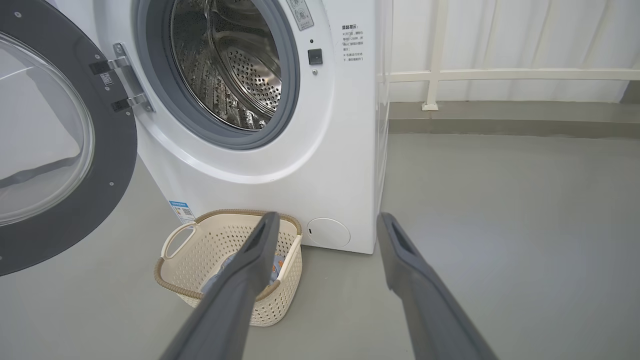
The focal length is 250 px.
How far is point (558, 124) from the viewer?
0.927 m

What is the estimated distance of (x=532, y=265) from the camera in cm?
52.3

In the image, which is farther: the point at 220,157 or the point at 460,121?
the point at 460,121

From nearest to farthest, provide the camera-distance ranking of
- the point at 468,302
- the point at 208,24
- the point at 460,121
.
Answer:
the point at 468,302 < the point at 208,24 < the point at 460,121

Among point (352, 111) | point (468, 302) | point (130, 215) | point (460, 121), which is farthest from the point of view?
point (460, 121)

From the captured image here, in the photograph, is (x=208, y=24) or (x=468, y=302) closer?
(x=468, y=302)

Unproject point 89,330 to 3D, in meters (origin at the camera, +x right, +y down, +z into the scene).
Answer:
(-0.519, 0.342, 0.532)

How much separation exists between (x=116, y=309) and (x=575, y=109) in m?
1.730

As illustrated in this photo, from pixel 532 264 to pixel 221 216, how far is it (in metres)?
0.721

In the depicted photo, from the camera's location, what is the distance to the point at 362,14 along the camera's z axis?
310mm

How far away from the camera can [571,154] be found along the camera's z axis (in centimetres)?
84.2

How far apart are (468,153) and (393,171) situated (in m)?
0.310

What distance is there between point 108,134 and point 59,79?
0.360ft

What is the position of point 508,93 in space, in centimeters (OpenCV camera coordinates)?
(88.2, -40.4, 111.3)

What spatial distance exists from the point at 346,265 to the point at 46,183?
0.593 meters

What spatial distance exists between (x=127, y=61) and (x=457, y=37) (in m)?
1.112

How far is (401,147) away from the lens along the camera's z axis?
3.353 ft

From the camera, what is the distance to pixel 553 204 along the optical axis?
660mm

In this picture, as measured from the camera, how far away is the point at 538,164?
2.676 feet

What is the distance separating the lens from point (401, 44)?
1.022 m

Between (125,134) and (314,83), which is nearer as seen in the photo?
(314,83)

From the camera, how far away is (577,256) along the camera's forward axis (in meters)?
0.520

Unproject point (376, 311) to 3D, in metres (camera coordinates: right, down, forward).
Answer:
(0.117, 0.263, 0.490)
